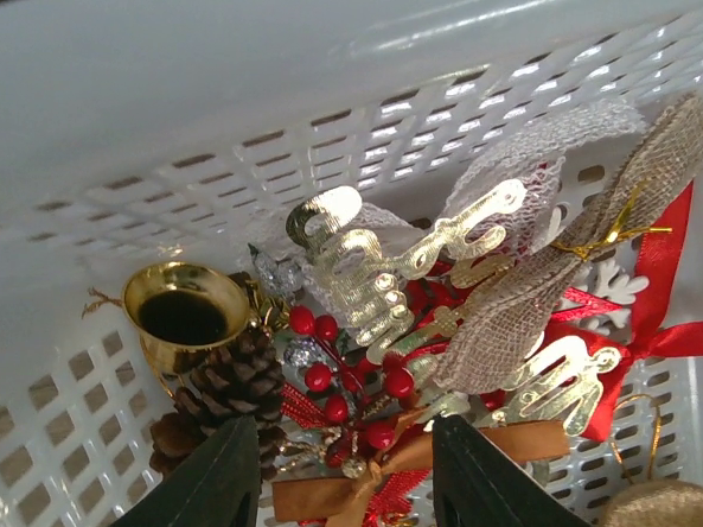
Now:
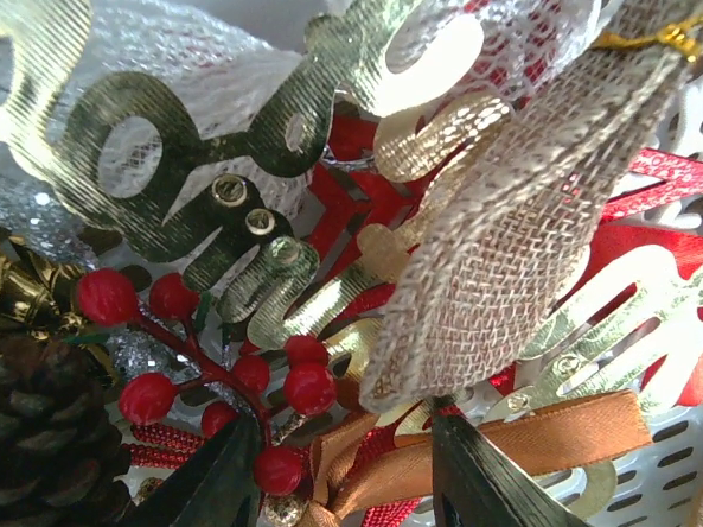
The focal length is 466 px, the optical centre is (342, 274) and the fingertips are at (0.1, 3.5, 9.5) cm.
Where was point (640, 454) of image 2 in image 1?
[570, 458]
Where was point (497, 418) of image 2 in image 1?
[485, 425]
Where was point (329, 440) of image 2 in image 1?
[399, 420]
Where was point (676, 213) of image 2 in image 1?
[596, 325]
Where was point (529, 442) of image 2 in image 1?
[502, 441]
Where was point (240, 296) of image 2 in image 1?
[371, 332]
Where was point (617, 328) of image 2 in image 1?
[555, 378]
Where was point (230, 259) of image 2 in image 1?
[374, 313]
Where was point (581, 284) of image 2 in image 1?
[537, 352]
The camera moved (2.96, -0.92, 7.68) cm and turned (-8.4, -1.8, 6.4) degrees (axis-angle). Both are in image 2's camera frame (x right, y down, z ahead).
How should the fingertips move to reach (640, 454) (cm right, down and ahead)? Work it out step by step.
In image 1: (570, 458)
Lens distortion: small
With the camera's turn undone = (570, 458) rotated by (8.4, 1.8, -6.4) degrees = (593, 359)
Parallax in y = 359 - 454 = -95 px
Pixels from centre = 359 - 274 = 85 px
Depth = (focal length * move down - pixels from centre * move ahead) / parallax = (466 * (-0.92) - 85 * 7.68) / (-95) = (-428.72 - 652.8) / (-95) = -1081.52 / (-95) = 11.4 cm
Right of the camera = (x - centre x) * depth / focal length = (640 - 342) * 11.4 / 466 = 7.3 cm
Down from the camera = (y - centre y) * depth / focal length = (454 - 274) * 11.4 / 466 = 4.4 cm
From the fingertips = (right, down, depth) - fingertips = (7.3, 4.4, 11.4) - (0.1, 3.5, 9.5) = (7.2, 0.9, 1.9) cm
Would the fingertips close on that exact spot? no
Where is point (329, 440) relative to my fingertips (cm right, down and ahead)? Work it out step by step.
In image 1: (399, 420)
Lens distortion: small
With the camera's turn undone = (399, 420) rotated by (8.4, 1.8, -6.4) degrees = (424, 341)
Parallax in y = 341 - 440 = -99 px
Pixels from centre = 341 - 274 = 67 px
Depth = (focal length * move down - pixels from centre * move ahead) / parallax = (466 * (-0.92) - 67 * 7.68) / (-99) = (-428.72 - 514.56) / (-99) = -943.28 / (-99) = 9.5 cm
Right of the camera = (x - centre x) * depth / focal length = (329 - 342) * 9.5 / 466 = -0.3 cm
Down from the camera = (y - centre y) * depth / focal length = (440 - 274) * 9.5 / 466 = 3.4 cm
From the fingertips = (right, down, depth) - fingertips = (-0.3, 3.4, 9.5) - (0.1, 3.5, 9.5) = (-0.4, -0.1, 0.0) cm
Would the fingertips close on that exact spot? yes
